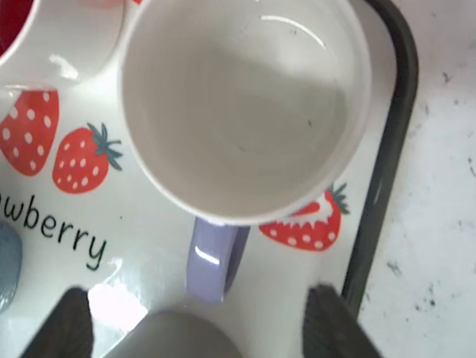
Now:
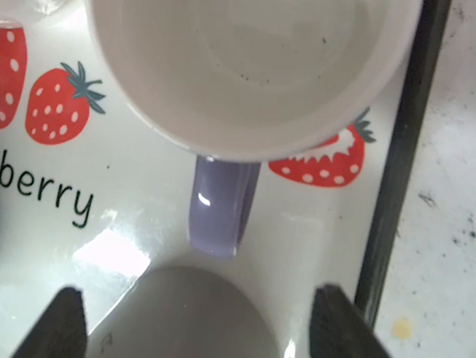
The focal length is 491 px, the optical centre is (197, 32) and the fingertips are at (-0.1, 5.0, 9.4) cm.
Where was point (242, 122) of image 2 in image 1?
[237, 190]
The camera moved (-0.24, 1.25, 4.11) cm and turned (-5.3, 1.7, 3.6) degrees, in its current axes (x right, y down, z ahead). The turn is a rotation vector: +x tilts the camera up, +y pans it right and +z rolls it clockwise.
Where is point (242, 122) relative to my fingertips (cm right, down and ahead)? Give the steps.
Same point in image 1: (237, 190)
Lens distortion: small, but non-square pixels can throw off triangulation
Depth by eye ≈ 13.7 cm
Right of the camera ≈ 1.3 cm
Down from the camera ≈ 2.3 cm
From the fingertips = (right, down, depth) - fingertips = (1.3, 2.3, 13.7) - (-0.1, 5.0, 9.4) = (1.4, -2.7, 4.3) cm
Between the fingers? no
